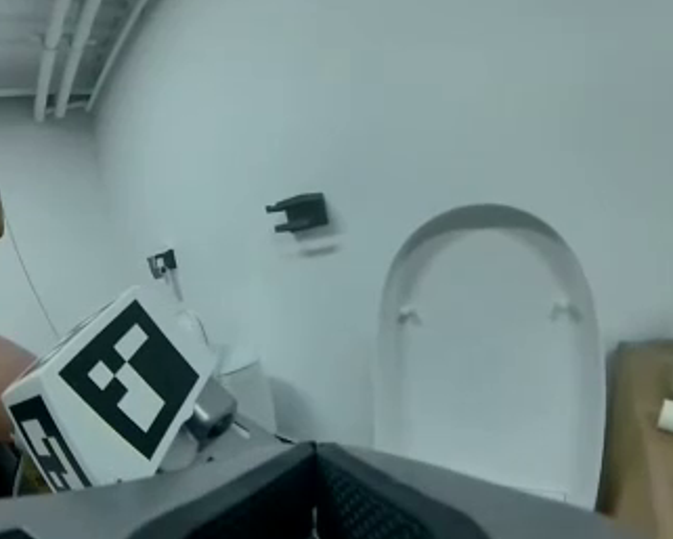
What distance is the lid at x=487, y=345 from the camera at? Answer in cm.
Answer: Approximately 48.5 cm
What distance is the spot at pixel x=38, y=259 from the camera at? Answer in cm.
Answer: Approximately 185.5 cm
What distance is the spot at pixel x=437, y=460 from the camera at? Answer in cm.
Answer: Approximately 52.3 cm
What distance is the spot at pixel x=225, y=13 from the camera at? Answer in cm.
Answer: Approximately 103.6 cm
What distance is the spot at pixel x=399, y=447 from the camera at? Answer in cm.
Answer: Approximately 55.0 cm
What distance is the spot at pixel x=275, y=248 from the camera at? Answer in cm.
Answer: Approximately 114.0 cm
